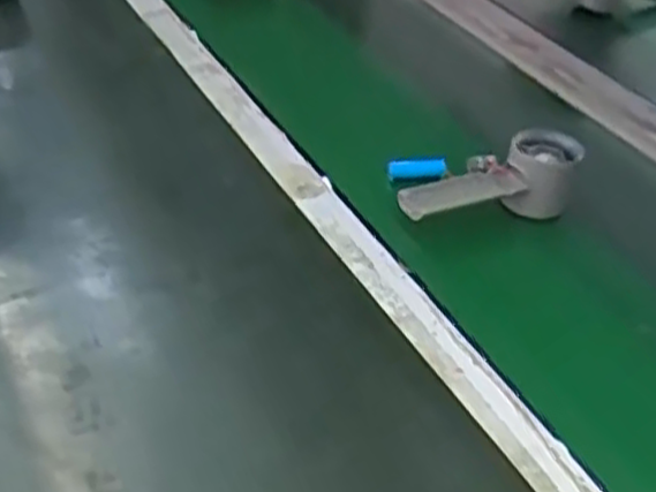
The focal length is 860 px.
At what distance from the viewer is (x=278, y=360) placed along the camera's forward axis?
56.6 cm

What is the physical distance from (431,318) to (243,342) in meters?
0.13

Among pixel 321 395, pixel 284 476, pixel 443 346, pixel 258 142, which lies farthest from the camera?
pixel 258 142

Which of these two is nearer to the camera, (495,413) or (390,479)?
(390,479)

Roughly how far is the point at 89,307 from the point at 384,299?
0.21m

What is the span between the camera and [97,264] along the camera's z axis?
2.010 ft

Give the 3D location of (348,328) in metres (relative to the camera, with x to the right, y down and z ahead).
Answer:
(0.013, 0.055, 0.559)

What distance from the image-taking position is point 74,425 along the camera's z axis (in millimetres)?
505

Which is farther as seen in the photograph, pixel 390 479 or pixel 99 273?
pixel 99 273

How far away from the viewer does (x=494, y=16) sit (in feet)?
3.52

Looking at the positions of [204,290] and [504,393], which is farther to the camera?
[204,290]

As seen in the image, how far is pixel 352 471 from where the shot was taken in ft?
1.58

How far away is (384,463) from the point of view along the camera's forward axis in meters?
0.49

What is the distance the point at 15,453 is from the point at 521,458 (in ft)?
0.98

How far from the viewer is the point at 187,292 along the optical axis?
622 millimetres

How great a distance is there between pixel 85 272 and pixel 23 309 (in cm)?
5.2

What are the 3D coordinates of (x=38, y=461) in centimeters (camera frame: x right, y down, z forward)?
(-16.7, 12.5, 48.2)

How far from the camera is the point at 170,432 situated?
0.50 metres

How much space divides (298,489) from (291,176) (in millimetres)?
320

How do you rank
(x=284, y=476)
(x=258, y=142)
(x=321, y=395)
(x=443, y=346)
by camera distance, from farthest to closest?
(x=258, y=142), (x=443, y=346), (x=321, y=395), (x=284, y=476)

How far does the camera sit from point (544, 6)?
5.389ft

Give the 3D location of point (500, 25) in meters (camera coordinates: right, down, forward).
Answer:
(0.203, -0.258, 1.056)

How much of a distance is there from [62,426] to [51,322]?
0.285ft
